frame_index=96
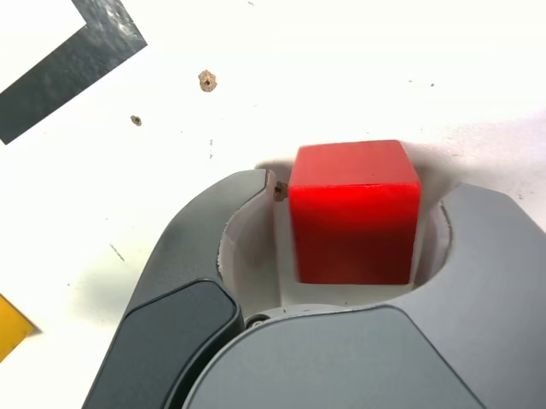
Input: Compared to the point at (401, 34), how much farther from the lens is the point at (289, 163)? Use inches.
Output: 1.2in.
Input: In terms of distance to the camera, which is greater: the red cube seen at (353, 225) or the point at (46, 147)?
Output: The point at (46, 147).
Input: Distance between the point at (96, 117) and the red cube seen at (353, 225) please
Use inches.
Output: 4.8in.
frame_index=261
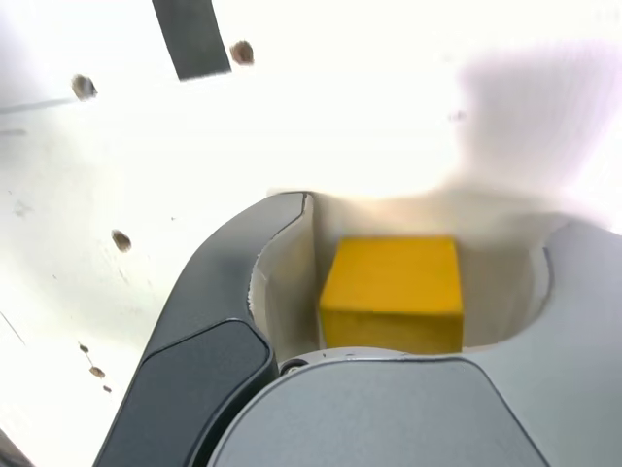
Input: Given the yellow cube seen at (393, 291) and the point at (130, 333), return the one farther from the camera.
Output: The point at (130, 333).
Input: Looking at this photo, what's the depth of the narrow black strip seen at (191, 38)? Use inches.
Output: 4.8in.
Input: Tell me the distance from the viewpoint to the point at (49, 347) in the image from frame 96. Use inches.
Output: 9.9in.
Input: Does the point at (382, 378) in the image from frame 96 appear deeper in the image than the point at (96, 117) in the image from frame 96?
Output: No.
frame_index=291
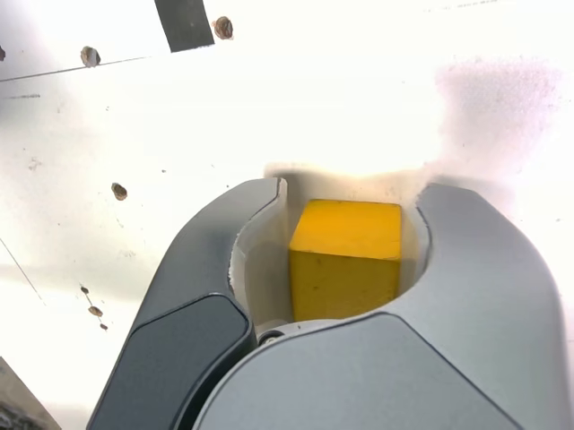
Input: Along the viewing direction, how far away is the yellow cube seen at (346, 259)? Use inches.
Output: 4.6in.
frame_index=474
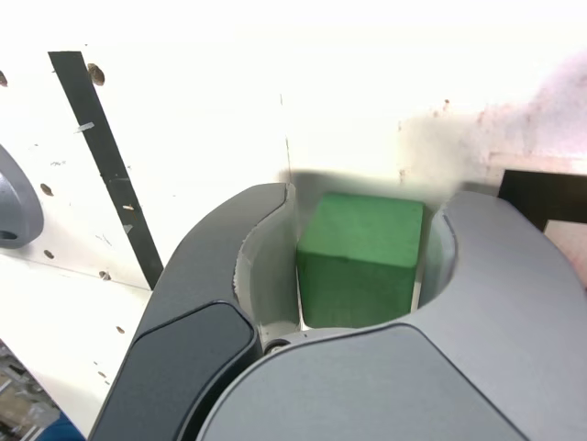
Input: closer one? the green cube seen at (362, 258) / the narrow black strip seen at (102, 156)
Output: The green cube.
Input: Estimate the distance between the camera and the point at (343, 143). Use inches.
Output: 5.4in.
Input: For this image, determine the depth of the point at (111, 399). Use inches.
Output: 2.4in.
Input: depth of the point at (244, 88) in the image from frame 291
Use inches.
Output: 5.6in.
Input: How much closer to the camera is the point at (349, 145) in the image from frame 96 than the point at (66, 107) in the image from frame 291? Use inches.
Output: 1.6in.
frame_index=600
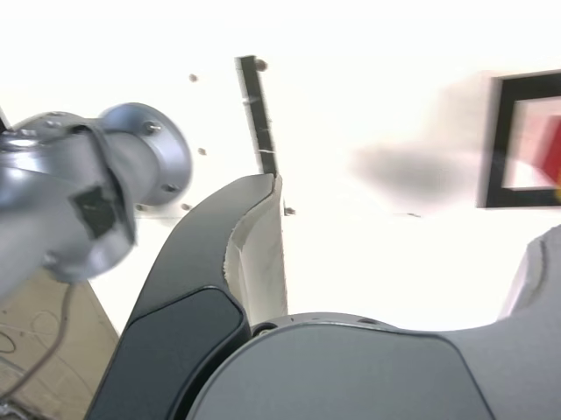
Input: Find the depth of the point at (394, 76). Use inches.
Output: 10.2in.
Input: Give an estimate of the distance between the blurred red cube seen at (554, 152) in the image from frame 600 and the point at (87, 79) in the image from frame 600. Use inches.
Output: 15.8in.
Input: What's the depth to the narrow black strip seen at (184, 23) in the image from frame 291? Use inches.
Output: 5.3in.
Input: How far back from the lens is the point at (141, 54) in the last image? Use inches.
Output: 11.7in.
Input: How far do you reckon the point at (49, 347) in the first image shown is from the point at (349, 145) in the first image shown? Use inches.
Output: 10.6in.
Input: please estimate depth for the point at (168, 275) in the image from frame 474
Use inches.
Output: 3.3in.
